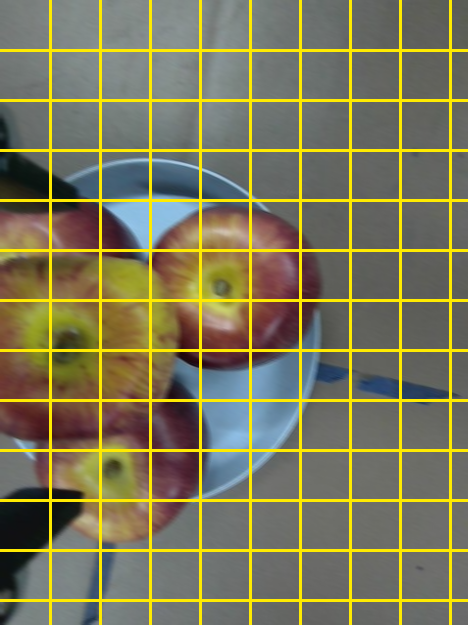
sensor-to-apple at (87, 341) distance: 13cm
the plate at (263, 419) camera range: 24cm
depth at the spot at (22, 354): 13cm
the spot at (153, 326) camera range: 13cm
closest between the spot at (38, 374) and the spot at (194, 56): The spot at (38, 374)
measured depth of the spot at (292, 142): 25cm
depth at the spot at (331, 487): 25cm
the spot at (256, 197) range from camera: 25cm
